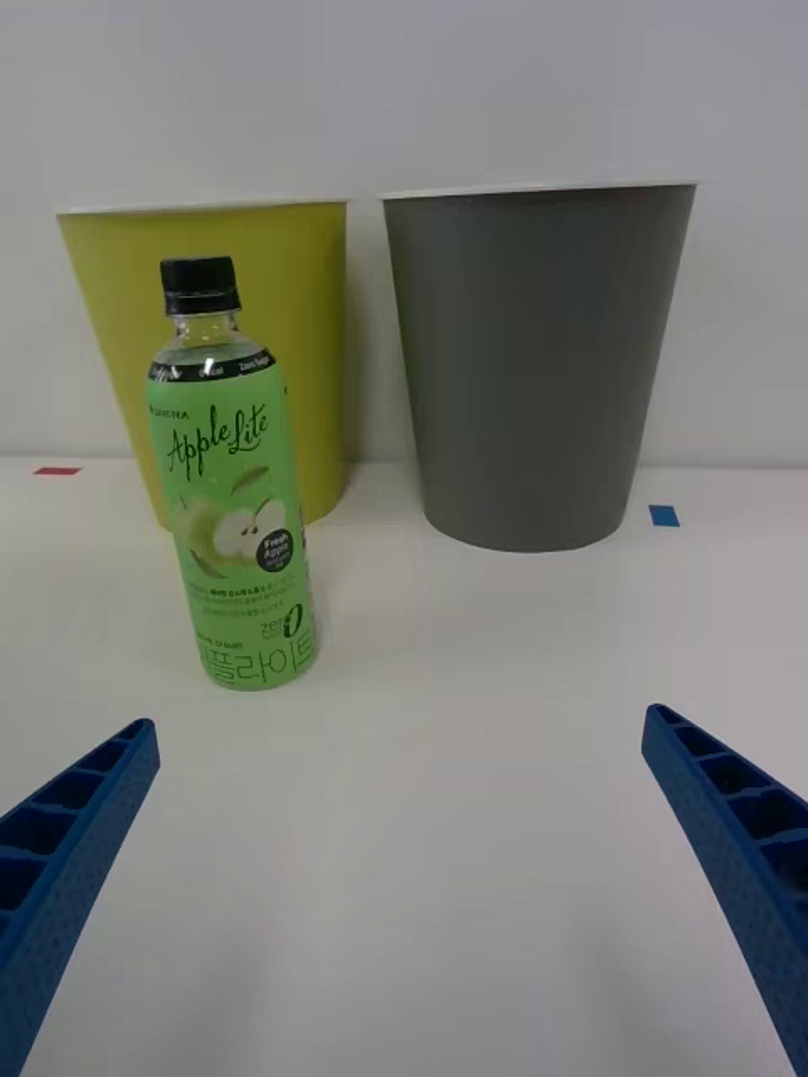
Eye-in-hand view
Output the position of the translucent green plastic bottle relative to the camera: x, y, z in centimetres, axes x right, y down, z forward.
(-7.5, -2.1, 29.1)
